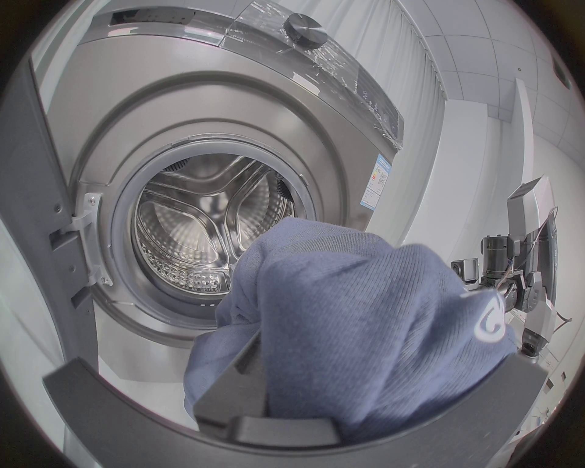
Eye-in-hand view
### Can you estimate how far pixel (248, 94) is from pixel (260, 208) (mm)?
About 414 mm

### Could you work out the distance between pixel (408, 118) and pixel (353, 216) (mm)?
About 1545 mm

### Kindly provide the distance between pixel (399, 242) and pixel (303, 147). Use mm.
About 2355 mm

### What's the camera depth reading for pixel (246, 231) (mm)?
About 542 mm

